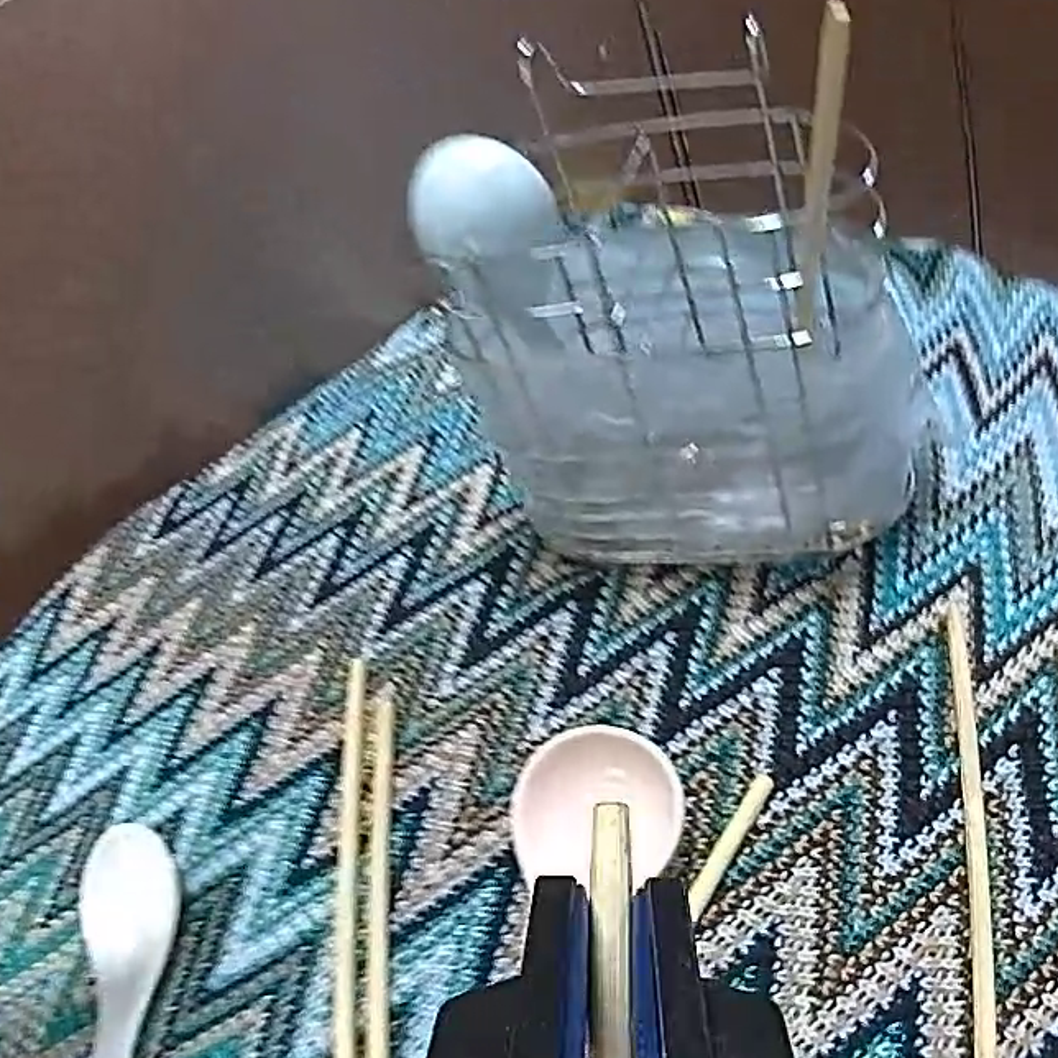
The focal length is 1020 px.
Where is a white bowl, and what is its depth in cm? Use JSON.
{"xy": [597, 763], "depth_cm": 28.5}
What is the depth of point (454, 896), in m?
0.29
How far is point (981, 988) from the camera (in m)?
0.23
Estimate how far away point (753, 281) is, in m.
0.27
